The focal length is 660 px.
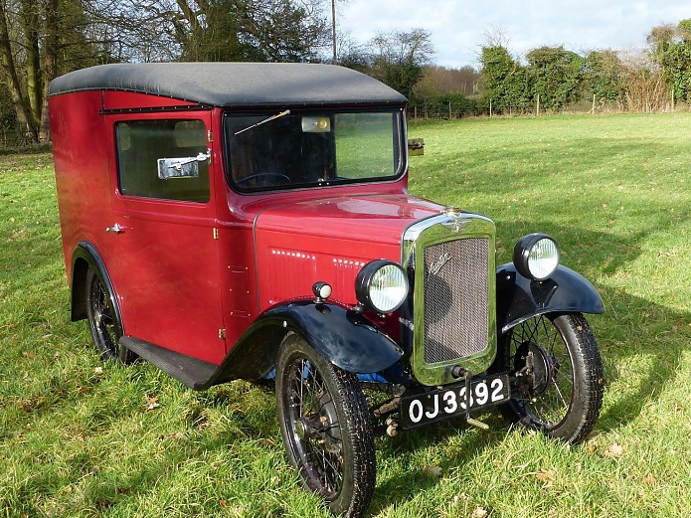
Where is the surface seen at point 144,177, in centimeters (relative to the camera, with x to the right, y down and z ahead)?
(-130, -53, 425)

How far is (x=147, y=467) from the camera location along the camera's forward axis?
343cm

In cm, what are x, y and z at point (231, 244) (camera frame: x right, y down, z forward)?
(-65, -8, 373)

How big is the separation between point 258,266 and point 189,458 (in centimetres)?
110

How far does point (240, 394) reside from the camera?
14.2 feet

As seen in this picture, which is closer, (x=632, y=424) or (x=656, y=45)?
(x=632, y=424)

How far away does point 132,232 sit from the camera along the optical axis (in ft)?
14.4

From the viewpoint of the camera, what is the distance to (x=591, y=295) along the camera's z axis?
348cm

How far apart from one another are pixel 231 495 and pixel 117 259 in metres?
2.11

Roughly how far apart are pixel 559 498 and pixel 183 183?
2.65 meters

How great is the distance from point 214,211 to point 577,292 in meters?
2.03

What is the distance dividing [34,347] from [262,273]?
2561 millimetres

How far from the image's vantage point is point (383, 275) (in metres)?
2.90

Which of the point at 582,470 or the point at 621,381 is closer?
the point at 582,470

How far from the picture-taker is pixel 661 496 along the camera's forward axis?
304 centimetres

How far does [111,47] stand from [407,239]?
67.6 ft

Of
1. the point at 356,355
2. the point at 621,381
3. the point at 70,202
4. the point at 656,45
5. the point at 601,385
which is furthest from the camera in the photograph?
the point at 656,45

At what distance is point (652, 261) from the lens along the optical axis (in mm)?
6918

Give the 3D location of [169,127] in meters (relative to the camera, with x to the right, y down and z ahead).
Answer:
(-1.05, -0.78, 3.93)

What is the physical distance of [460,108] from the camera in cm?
3827

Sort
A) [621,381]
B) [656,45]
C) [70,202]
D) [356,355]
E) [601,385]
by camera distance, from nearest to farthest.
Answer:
[356,355] < [601,385] < [621,381] < [70,202] < [656,45]

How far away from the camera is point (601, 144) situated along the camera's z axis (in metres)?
18.5
